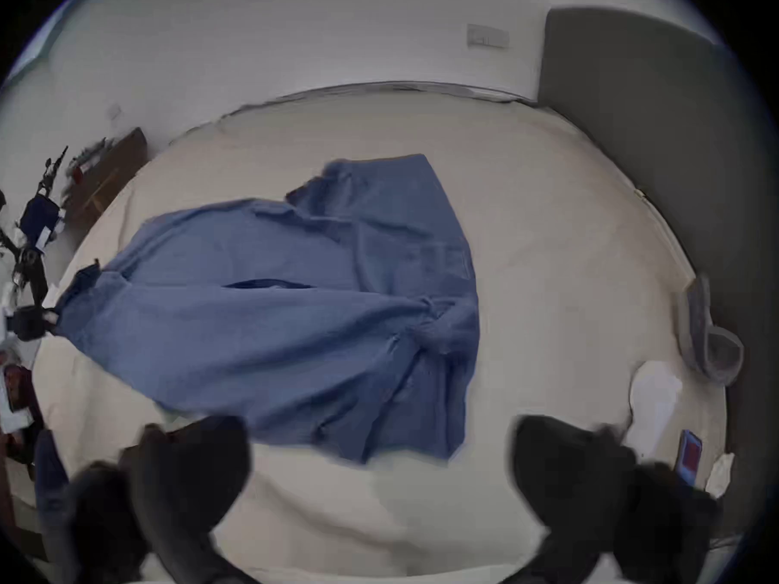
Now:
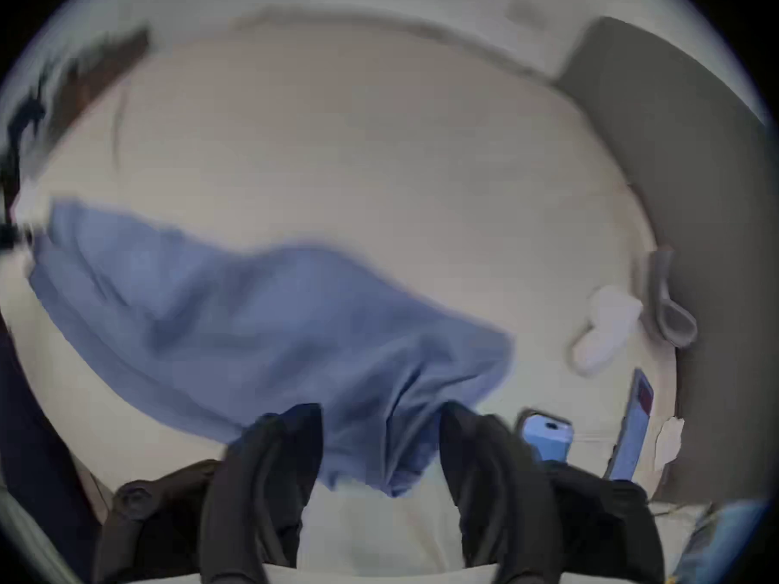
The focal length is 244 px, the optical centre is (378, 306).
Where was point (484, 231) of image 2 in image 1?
[504, 356]
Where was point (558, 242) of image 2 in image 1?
[591, 331]
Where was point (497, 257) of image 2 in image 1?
[520, 386]
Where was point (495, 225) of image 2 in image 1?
[516, 342]
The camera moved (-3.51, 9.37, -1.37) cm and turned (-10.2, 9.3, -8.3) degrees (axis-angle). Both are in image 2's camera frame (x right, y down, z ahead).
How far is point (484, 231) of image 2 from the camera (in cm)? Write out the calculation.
In image 1: (504, 356)
Lens distortion: too large to triangulate
Depth ≈ 22.0 cm
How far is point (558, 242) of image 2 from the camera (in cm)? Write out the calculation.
In image 1: (591, 331)
Lens distortion: too large to triangulate
Depth ≈ 23.3 cm
